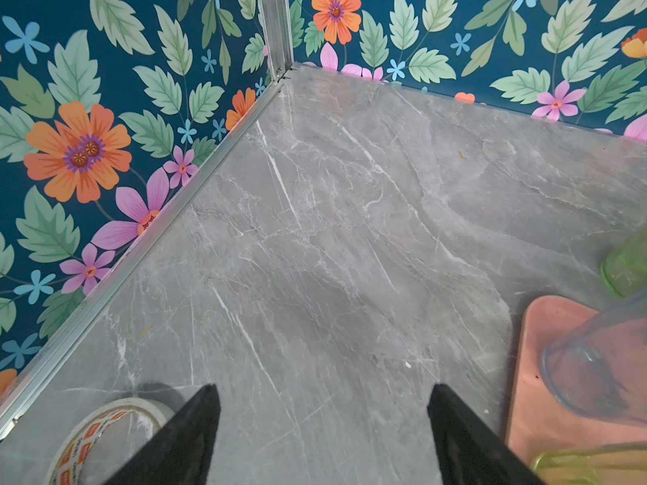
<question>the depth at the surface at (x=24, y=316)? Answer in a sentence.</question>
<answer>The surface at (x=24, y=316) has a depth from the camera of 0.287 metres.</answer>
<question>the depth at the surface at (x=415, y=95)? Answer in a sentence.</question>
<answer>The surface at (x=415, y=95) has a depth from the camera of 0.452 metres.</answer>
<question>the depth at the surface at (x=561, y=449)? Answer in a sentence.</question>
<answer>The surface at (x=561, y=449) has a depth from the camera of 0.211 metres.</answer>
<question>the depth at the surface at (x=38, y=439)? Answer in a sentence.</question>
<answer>The surface at (x=38, y=439) has a depth from the camera of 0.226 metres.</answer>
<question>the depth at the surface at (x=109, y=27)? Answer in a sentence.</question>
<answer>The surface at (x=109, y=27) has a depth from the camera of 0.285 metres.</answer>
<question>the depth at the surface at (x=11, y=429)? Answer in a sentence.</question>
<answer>The surface at (x=11, y=429) has a depth from the camera of 0.244 metres.</answer>
